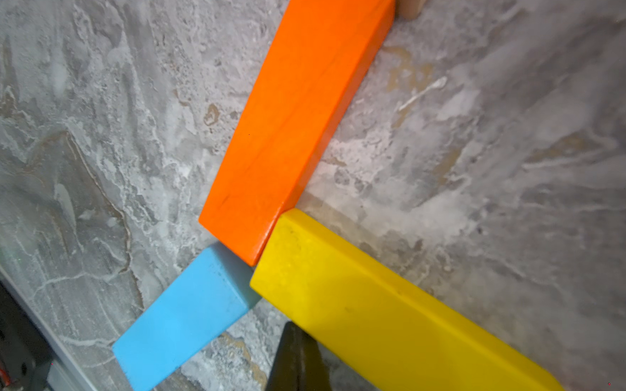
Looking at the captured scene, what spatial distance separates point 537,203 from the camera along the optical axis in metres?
0.071

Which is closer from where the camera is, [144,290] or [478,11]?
[478,11]

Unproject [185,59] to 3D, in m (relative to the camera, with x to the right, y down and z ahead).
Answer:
(-0.055, -0.055, 0.101)

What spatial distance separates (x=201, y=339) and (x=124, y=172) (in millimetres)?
87

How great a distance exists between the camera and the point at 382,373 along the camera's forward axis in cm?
7.2

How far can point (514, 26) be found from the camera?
6.9cm

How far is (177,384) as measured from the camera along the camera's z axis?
4.70 inches

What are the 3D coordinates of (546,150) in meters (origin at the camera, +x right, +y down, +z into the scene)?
(0.064, -0.011, 0.069)

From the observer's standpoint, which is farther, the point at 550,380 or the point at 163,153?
the point at 163,153

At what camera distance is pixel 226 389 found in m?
0.110

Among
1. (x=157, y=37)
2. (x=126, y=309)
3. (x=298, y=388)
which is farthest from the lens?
(x=126, y=309)

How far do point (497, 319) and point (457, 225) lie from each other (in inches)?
1.15

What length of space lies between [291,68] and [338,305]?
7.0 centimetres

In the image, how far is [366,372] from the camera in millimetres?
74

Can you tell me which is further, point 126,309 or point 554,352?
point 126,309

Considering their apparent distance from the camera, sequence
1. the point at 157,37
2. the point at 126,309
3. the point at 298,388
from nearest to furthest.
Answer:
the point at 298,388 < the point at 157,37 < the point at 126,309

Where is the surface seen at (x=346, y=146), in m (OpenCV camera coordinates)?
(0.011, -0.016, 0.084)

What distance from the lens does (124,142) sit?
4.55 inches

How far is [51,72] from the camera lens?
0.419 feet

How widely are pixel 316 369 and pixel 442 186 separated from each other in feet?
0.209

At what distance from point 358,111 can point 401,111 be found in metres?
0.013

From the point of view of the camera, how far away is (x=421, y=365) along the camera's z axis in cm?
6.9

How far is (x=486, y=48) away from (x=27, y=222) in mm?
260
